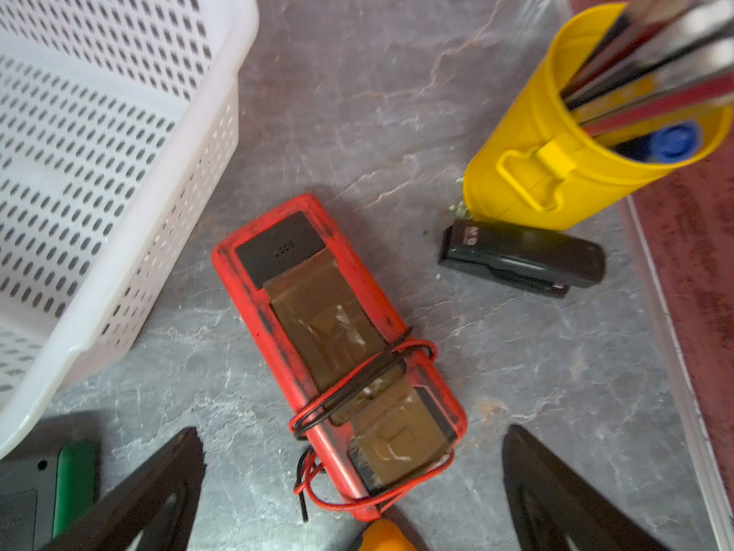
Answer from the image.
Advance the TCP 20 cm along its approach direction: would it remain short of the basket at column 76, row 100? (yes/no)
yes
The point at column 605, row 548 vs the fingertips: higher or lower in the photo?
lower
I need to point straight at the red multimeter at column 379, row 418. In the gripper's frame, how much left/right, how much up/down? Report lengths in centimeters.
right by 1.8, then down by 7.1
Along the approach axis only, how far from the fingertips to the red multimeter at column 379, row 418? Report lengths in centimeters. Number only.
6.8
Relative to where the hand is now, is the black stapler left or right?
right
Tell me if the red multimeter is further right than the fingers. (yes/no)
yes
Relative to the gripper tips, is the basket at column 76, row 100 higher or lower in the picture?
higher
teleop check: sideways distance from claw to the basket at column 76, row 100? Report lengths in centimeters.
left by 24.1
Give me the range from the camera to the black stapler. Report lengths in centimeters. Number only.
21.0
